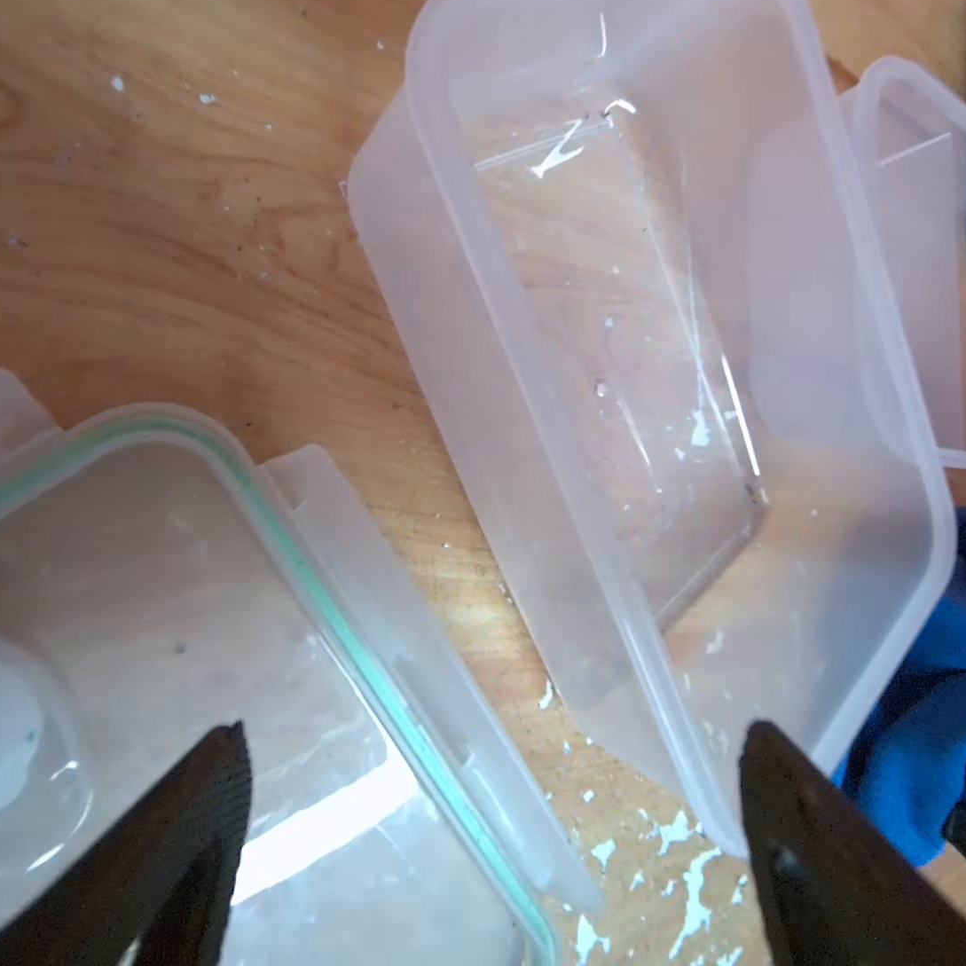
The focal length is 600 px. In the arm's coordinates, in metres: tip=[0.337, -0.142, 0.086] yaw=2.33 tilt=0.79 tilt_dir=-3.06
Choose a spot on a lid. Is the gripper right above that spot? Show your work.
Lid: pixel (12, 605)
Going straight down, the gripper lands at: (344, 655)
Gap right in the image ≈ -0.068 m
Gap up in the image ≈ 0.017 m
Image right, in the arm's axes = (cos(yaw), sin(yaw)) = (cos(2.33), sin(2.33)) = (-0.688, 0.725)
Image up, in the arm's axes = (-sin(yaw), cos(yaw)) = (-0.725, -0.688)
Move = gap right · image right + gap up · image up = -0.068 · (-0.688, 0.725) + 0.017 · (-0.725, -0.688) = (0.034, -0.061) m
Target = tip + move = (0.337, -0.142) + (0.034, -0.061) = (0.371, -0.203) m
Length of the move = √(0.034² + (-0.061)²) = 0.070 m
Lined up (within 0.02 m)? 0.070 ≥ 0.02, so no
